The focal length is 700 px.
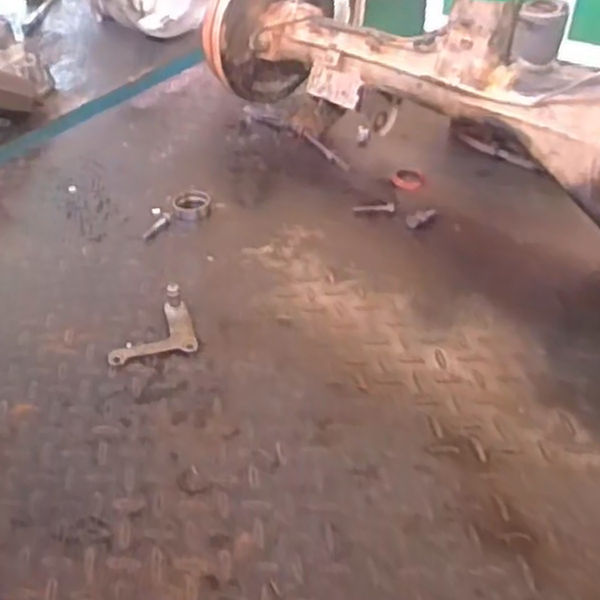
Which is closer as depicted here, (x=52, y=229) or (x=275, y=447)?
(x=275, y=447)

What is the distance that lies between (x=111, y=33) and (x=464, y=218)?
3.466 ft

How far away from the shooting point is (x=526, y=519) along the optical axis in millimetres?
627

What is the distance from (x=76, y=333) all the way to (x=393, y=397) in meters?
0.347

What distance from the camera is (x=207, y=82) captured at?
4.309ft

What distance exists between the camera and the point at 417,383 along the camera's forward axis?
73.3 centimetres

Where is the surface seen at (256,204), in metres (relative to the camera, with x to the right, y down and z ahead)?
(-0.068, -0.140, 1.017)

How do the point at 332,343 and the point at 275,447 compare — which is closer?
the point at 275,447

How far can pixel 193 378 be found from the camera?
2.383ft

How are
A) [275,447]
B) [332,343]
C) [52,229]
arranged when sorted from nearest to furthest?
1. [275,447]
2. [332,343]
3. [52,229]

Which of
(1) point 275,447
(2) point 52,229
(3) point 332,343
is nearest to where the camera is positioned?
(1) point 275,447

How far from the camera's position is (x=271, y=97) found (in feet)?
4.061

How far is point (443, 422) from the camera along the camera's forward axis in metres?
0.700

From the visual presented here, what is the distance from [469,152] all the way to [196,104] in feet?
1.540

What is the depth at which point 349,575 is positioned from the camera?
0.575 metres

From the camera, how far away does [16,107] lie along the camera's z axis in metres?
1.143

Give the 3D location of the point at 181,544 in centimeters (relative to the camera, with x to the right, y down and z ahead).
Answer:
(-10.1, 20.1, 58.1)

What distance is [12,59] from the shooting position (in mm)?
1263

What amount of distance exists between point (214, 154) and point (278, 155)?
0.330 ft

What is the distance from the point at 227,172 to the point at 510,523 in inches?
25.45

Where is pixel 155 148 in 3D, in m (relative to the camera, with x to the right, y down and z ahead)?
(-0.240, -0.252, 1.120)

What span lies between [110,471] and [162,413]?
83mm
